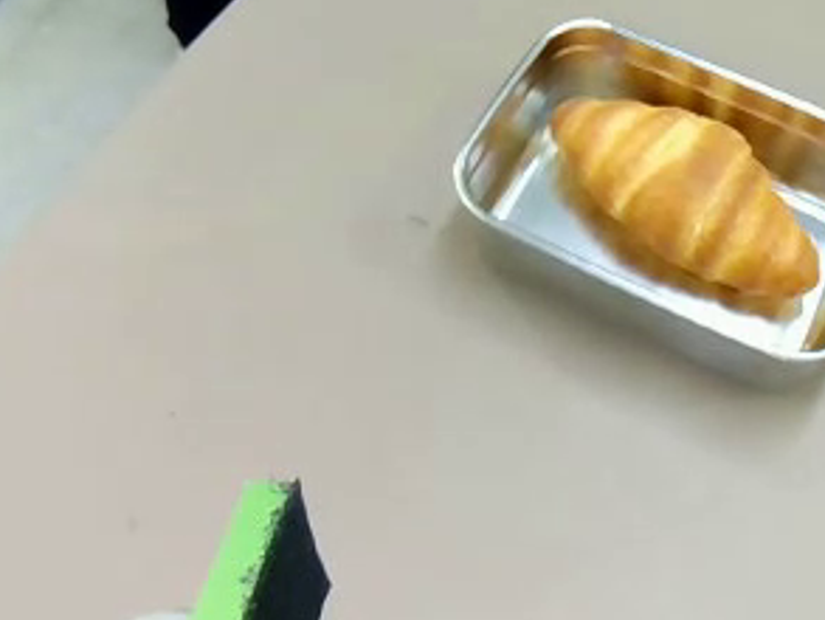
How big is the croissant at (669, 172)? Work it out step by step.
True size ≈ 13.6 cm
Opposite edges: (587, 100), (806, 291)
Size in the image = √((806 - 587)² + (291 - 100)²) = 291 px
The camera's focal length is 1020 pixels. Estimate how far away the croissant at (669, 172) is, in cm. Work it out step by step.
Distance = focal length · true size / size in the image = 1020 · 13.6 / 291 = 47.7 cm
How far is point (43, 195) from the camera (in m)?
1.517
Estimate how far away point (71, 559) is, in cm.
37.6
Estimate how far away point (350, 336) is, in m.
0.444
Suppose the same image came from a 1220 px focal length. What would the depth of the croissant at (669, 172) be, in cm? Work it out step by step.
Distance = focal length · true size / size in the image = 1220 · 13.6 / 291 = 57.0 cm
